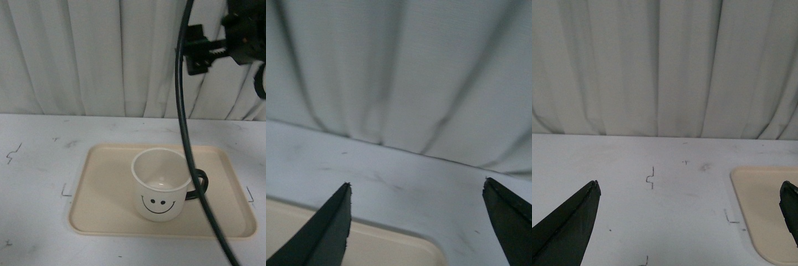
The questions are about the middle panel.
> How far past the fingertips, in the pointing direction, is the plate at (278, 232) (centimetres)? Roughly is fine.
11 centimetres.
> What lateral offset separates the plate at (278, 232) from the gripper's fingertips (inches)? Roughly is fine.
6 inches left.
